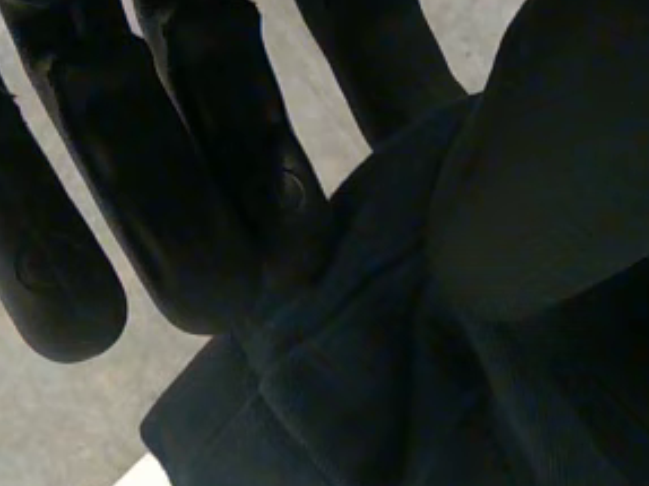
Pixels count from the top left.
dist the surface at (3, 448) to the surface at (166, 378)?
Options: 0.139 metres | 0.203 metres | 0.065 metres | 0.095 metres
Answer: 0.139 metres
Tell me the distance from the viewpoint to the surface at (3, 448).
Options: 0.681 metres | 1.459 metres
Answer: 0.681 metres
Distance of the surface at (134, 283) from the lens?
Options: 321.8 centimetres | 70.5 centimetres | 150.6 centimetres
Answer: 70.5 centimetres
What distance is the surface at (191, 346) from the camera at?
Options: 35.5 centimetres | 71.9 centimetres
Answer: 71.9 centimetres
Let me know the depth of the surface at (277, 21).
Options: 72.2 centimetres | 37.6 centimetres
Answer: 72.2 centimetres
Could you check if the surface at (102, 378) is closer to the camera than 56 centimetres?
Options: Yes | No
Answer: No
